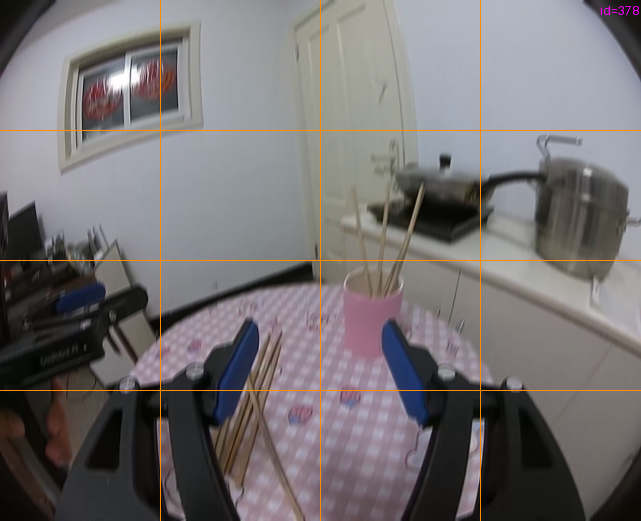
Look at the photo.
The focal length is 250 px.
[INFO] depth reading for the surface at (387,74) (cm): 86.5
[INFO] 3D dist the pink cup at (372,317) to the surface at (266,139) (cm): 156.8
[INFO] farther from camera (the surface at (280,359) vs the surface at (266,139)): surface at (266,139)
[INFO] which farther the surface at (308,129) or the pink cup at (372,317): surface at (308,129)
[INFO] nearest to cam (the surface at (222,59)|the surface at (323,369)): surface at (323,369)
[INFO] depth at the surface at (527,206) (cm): 60.8
